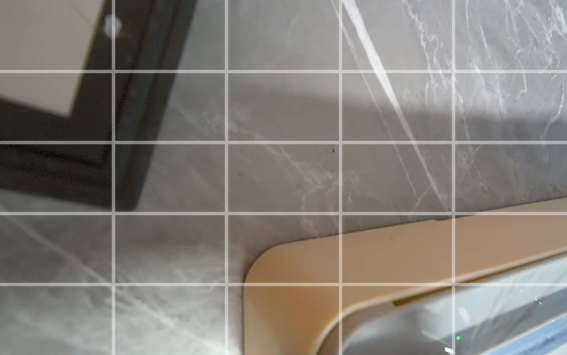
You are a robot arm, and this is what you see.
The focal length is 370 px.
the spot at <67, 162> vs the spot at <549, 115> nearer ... The spot at <67, 162>
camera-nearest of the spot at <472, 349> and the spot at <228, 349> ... The spot at <472, 349>
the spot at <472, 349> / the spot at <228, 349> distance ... 84 mm
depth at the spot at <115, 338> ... 126 mm
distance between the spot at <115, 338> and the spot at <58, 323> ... 15 mm
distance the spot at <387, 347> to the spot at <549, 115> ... 184 mm
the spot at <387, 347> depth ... 89 mm
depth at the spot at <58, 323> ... 121 mm
